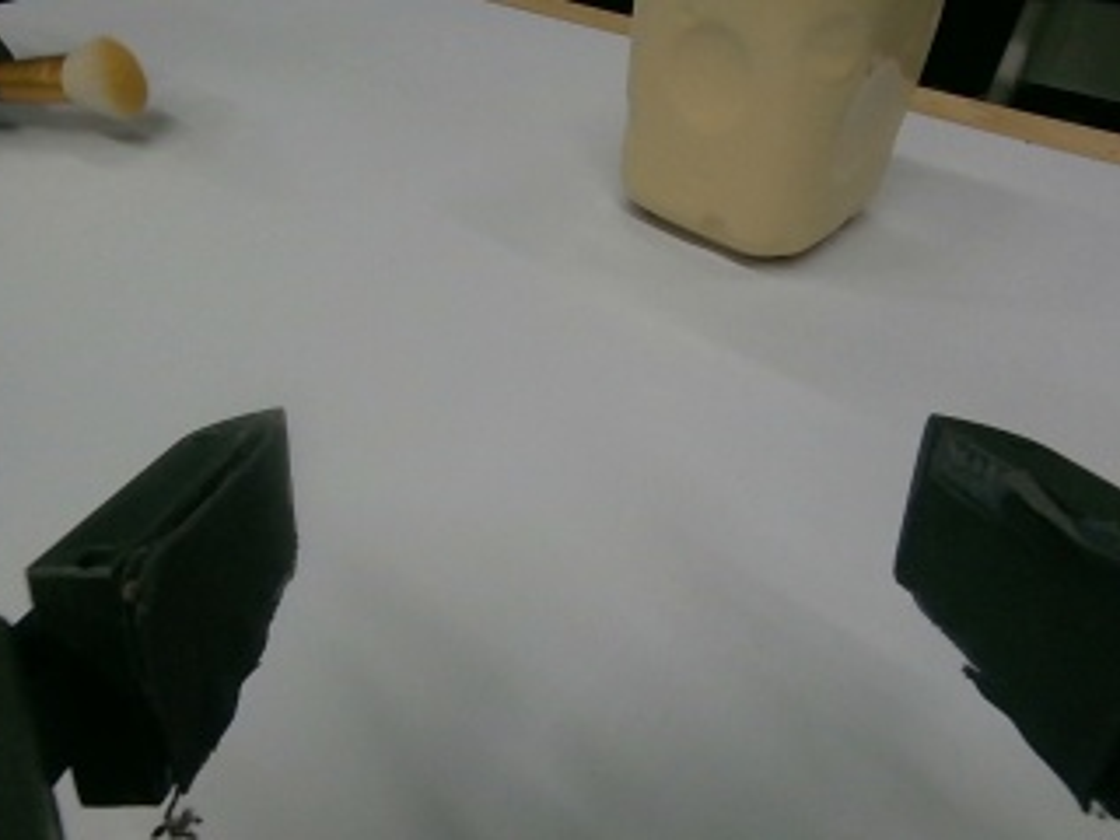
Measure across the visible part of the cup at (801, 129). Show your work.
Physical size ≈ 9.5 cm
Edge pixels: (628, 129), (897, 129)
Apparent size = 897 - 628 = 269 px
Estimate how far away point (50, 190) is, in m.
0.32
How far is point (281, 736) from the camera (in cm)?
15.3
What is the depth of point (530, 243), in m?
0.29
